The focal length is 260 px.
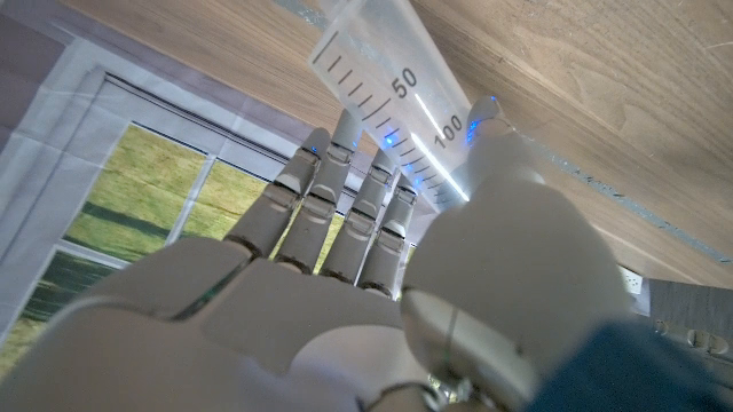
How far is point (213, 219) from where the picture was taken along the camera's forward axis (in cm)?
43.0

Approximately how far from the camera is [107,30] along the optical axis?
402 millimetres

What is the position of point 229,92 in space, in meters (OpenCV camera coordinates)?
(-0.253, -0.204, 0.459)

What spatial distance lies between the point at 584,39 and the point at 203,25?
15.89 inches

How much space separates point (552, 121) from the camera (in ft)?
0.907

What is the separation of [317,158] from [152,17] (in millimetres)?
400

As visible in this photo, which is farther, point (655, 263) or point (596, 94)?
point (655, 263)

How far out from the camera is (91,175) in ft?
1.275

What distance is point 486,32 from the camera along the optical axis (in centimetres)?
21.1

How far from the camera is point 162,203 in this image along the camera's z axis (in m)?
0.411

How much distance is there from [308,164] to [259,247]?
0.159 ft

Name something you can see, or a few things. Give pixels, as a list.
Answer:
- syringe barrel (389, 97)

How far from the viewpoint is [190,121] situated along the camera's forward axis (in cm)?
43.5

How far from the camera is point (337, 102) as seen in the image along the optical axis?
0.386m

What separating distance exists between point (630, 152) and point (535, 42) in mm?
184

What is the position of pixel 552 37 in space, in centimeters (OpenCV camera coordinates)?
(13.9, -12.6, 19.6)

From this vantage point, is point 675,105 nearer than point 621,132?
Yes

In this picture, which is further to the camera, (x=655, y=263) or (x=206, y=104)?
(x=655, y=263)
